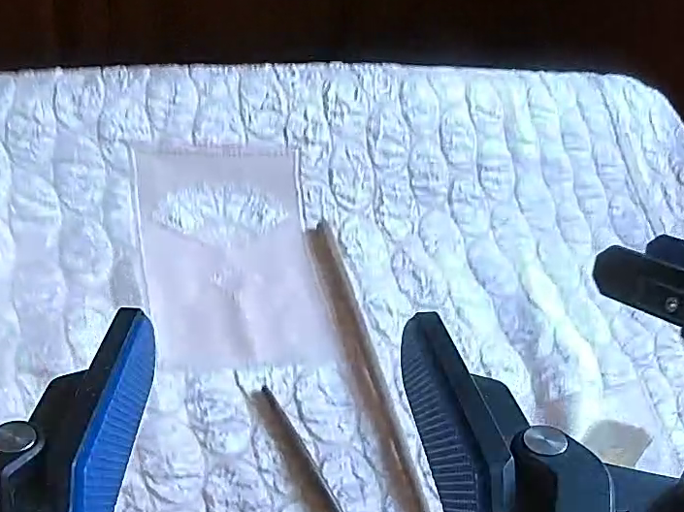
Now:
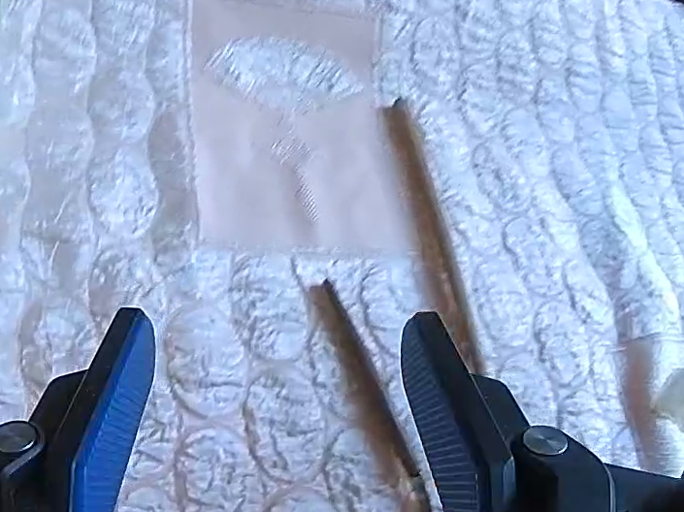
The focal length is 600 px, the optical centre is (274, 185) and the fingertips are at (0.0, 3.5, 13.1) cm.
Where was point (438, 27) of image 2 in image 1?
[351, 151]
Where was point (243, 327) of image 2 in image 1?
[198, 430]
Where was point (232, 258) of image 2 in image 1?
[185, 376]
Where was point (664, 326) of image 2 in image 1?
[582, 385]
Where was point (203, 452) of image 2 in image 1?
out of view
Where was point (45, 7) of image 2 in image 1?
[14, 176]
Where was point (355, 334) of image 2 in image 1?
[291, 428]
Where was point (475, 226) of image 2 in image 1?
[395, 323]
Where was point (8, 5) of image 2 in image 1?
out of view
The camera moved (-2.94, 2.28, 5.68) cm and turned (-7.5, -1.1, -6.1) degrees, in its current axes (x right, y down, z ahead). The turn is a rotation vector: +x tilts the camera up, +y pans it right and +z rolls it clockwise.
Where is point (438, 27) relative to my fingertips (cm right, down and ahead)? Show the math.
In image 1: (351, 151)
Lens distortion: too large to triangulate
Depth by eye: about 31.6 cm
Right of the camera: about 9.0 cm
Down from the camera: about -8.8 cm
From the fingertips = (right, down, depth) - fingertips = (9.0, -8.8, 31.6) - (0.0, 3.5, 13.1) = (9.0, -12.3, 18.5) cm
Between the fingers? no
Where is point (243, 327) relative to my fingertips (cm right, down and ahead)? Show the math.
In image 1: (198, 430)
Lens distortion: too large to triangulate
Depth by eye: about 22.6 cm
Right of the camera = (x - centre x) * depth / focal length = (243 - 274) * 22.6 / 600 = -1.2 cm
Down from the camera = (y - centre y) * depth / focal length = (327 - 185) * 22.6 / 600 = 5.3 cm
From the fingertips = (right, down, depth) - fingertips = (-1.2, 5.3, 22.6) - (0.0, 3.5, 13.1) = (-1.2, 1.8, 9.5) cm
Between the fingers? no
